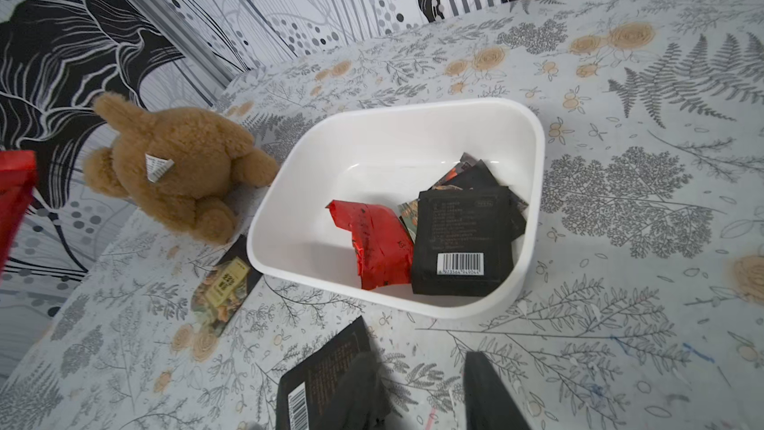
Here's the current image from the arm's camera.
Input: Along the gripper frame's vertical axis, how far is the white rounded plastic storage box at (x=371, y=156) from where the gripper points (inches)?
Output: 0.9 in down
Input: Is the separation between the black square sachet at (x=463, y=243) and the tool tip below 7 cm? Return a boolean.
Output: false
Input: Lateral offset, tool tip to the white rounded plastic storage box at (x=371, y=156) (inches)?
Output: 2.2 in left
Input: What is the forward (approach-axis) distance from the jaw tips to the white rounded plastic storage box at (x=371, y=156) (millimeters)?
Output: 259 mm
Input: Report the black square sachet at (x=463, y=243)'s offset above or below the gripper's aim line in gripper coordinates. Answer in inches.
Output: 1.9 in down
